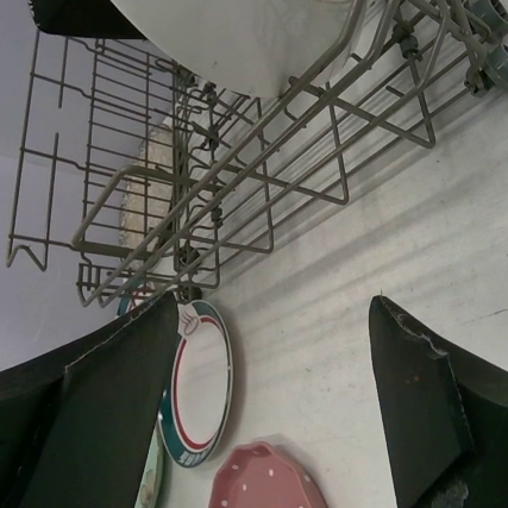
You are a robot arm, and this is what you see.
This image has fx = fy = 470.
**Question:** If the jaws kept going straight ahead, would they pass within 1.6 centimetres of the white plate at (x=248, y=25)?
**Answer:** No.

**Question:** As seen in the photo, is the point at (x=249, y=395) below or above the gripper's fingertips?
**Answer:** Below.

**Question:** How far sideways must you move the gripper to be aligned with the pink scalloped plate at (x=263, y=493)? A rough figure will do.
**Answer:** Left by 2 centimetres.

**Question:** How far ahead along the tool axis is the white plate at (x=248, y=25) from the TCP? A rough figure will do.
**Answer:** Approximately 14 centimetres.

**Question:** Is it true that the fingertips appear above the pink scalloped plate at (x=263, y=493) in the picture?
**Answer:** Yes.

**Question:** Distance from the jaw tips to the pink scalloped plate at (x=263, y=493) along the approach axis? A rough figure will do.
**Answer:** Approximately 2 centimetres.

